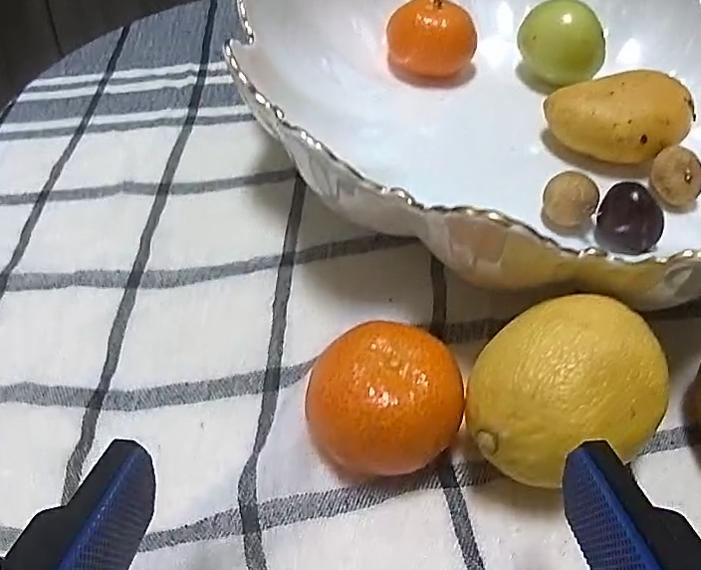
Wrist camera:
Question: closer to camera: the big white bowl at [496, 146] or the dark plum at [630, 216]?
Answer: Weighing the big white bowl at [496, 146] against the dark plum at [630, 216] for camera distance, the nearer is the dark plum.

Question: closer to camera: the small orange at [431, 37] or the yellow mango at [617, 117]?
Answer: Weighing the small orange at [431, 37] against the yellow mango at [617, 117] for camera distance, the nearer is the yellow mango.

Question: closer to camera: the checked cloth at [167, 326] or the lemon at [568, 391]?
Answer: Weighing the checked cloth at [167, 326] against the lemon at [568, 391] for camera distance, the nearer is the lemon.

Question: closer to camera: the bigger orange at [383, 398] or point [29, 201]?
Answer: Weighing the bigger orange at [383, 398] against point [29, 201] for camera distance, the nearer is the bigger orange at [383, 398].

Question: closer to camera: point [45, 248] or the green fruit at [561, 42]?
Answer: Weighing point [45, 248] against the green fruit at [561, 42] for camera distance, the nearer is point [45, 248].

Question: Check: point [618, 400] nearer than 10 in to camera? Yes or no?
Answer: Yes

